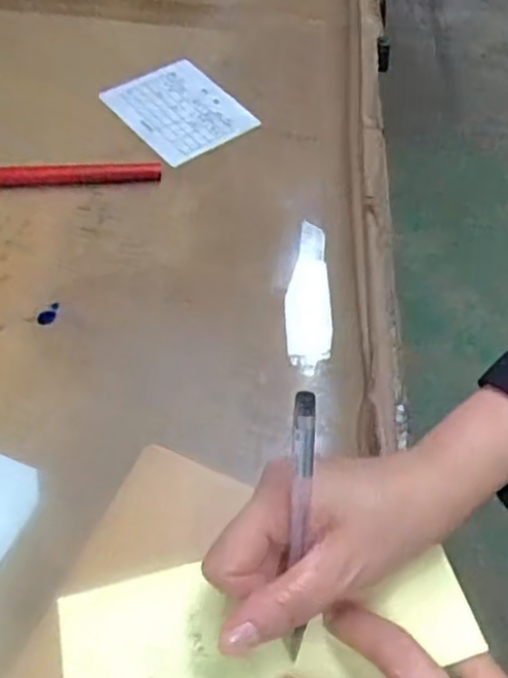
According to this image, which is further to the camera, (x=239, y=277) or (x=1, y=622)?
(x=239, y=277)

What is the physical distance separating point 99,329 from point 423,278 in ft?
4.272

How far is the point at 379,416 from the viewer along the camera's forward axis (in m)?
0.428

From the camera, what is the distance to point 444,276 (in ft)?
5.506

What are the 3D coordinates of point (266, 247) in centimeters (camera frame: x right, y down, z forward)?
(0.9, -6.4, 50.9)

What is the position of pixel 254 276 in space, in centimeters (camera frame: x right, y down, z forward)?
(0.0, -4.1, 48.8)

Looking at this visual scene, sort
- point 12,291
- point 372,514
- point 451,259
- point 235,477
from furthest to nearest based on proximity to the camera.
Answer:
point 451,259 > point 12,291 > point 235,477 > point 372,514

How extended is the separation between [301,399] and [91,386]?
0.192 metres

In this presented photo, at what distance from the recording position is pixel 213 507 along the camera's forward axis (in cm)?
39.9

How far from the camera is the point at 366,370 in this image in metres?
0.449

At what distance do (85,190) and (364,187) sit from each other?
0.671ft

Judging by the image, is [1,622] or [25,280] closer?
[1,622]

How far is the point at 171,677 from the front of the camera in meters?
0.351

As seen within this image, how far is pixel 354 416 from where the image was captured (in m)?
0.424

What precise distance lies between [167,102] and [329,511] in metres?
0.403

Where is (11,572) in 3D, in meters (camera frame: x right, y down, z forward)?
(-0.120, 0.116, 0.383)

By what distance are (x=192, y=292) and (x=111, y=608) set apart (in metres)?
0.202

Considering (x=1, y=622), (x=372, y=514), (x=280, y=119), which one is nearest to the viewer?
(x=372, y=514)

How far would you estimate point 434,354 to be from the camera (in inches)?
62.80

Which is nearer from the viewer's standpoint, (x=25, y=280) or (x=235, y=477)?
(x=235, y=477)

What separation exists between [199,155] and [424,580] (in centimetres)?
35.3

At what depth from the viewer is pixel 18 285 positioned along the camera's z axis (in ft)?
1.605

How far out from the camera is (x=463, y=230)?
69.01 inches
